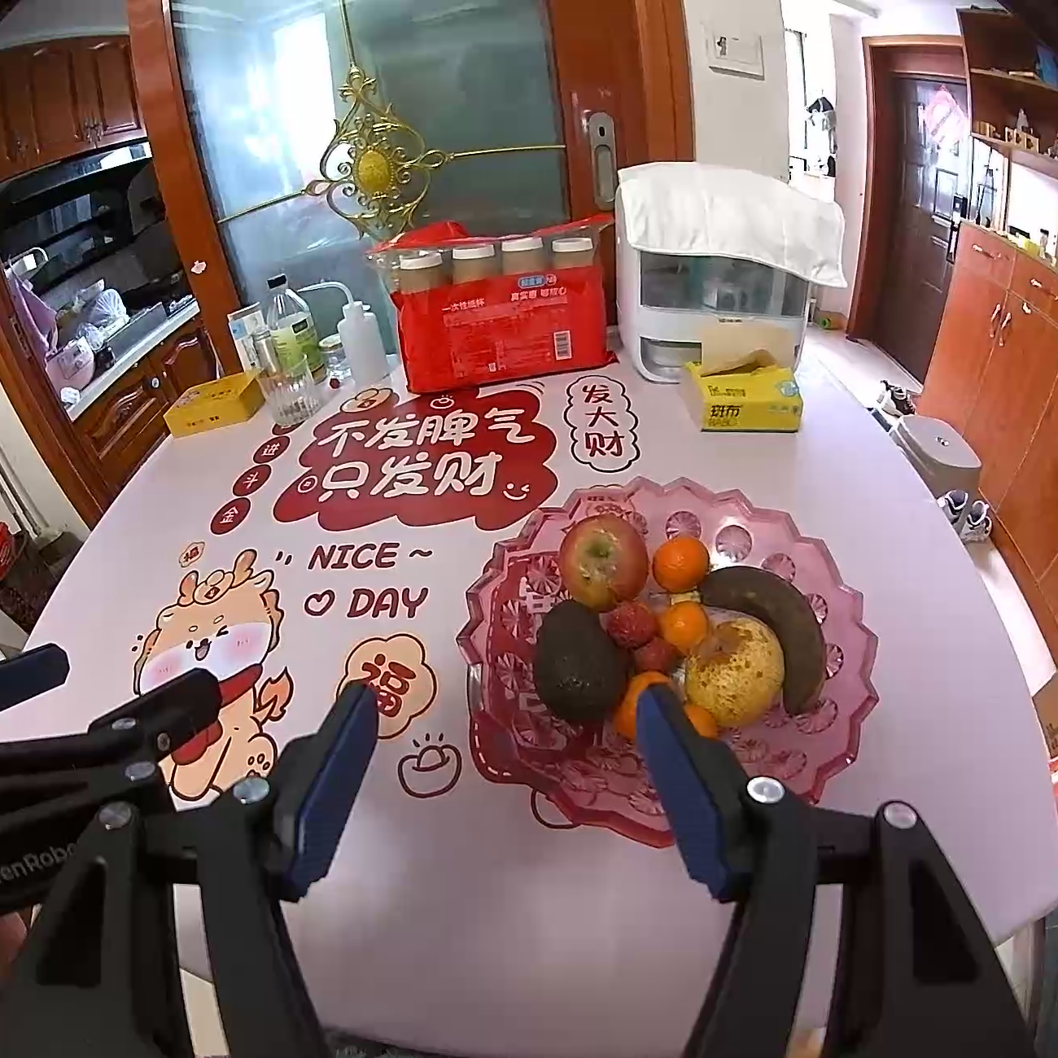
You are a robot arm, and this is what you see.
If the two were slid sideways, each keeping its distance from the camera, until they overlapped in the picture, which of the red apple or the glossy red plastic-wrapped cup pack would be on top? the red apple
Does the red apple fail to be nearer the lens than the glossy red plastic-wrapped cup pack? no
